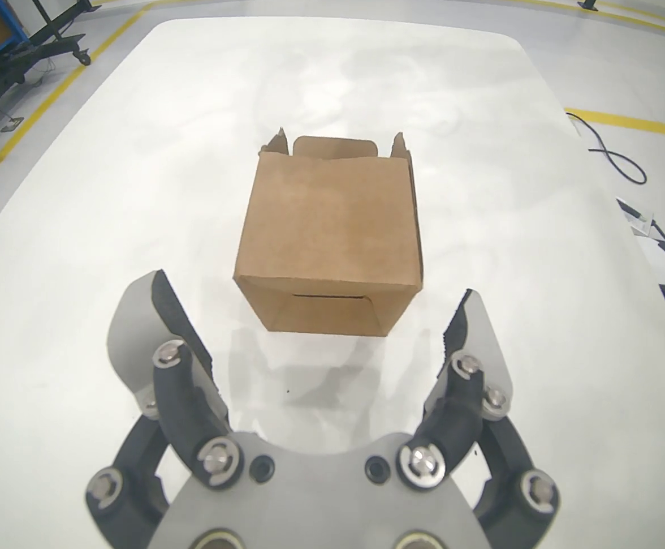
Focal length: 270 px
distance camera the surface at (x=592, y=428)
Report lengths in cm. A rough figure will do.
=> 16
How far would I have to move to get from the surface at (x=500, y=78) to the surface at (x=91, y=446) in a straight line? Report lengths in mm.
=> 551
